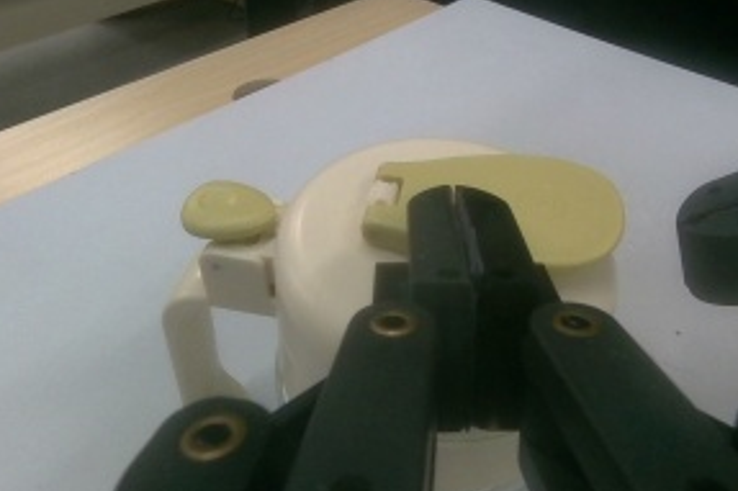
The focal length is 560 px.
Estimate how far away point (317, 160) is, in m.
0.332
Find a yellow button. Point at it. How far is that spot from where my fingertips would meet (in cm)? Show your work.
Where the fingertips would meet: at (446, 237), depth ≈ 11.4 cm
Yellow button: at (230, 214), depth ≈ 13.1 cm
Forward = object depth - fingertip depth = 13.1 - 11.4 = 1.7 cm
Right of the fingertips ≈ -4.9 cm
Down from the fingertips ≈ -0.4 cm
Straight-line distance = sqrt(forward^2 + right^2 + down^2) = sqrt(1.7^2 + (-4.9)^2 + (-0.4)^2) = 5.2 cm
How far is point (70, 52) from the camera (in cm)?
167.6
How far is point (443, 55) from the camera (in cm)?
44.9
